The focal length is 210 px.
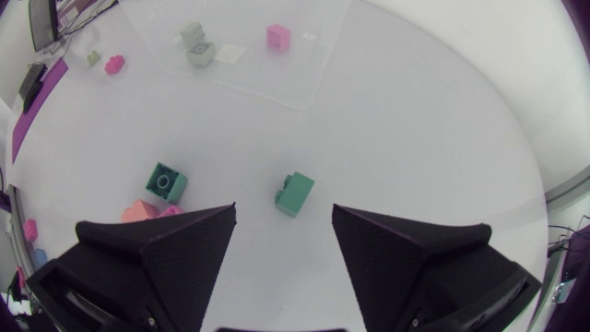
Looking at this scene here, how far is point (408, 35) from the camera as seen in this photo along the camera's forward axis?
34.7 centimetres

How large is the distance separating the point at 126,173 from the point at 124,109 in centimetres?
10.7

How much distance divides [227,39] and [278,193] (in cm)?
14.8

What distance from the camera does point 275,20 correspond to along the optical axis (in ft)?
0.43

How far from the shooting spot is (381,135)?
0.23 m

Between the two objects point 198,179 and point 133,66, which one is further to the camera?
point 133,66

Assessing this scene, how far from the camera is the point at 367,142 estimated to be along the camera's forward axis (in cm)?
22.8

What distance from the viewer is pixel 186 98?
0.796ft

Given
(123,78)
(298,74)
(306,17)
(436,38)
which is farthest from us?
(436,38)

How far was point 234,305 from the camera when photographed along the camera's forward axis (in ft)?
0.50

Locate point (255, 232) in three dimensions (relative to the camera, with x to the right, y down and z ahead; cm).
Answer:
(-2.8, 7.1, 18.3)

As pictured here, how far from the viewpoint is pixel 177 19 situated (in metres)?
0.15

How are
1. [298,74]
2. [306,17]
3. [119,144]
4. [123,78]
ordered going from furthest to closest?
[123,78] → [119,144] → [298,74] → [306,17]

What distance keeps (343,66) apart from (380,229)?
0.874ft

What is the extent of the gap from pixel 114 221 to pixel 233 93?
8.49 inches

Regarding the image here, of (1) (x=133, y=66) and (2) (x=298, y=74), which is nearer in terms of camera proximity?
(2) (x=298, y=74)

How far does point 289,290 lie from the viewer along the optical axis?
16.2 centimetres

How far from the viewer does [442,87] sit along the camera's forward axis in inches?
11.23

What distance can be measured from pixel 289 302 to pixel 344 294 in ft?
0.17

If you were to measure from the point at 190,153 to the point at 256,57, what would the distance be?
0.401ft

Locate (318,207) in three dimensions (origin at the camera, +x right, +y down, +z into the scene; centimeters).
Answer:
(3.1, 5.0, 19.6)

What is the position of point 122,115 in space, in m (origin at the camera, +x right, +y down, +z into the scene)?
(-0.237, -0.057, 0.230)

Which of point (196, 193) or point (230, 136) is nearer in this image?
point (196, 193)
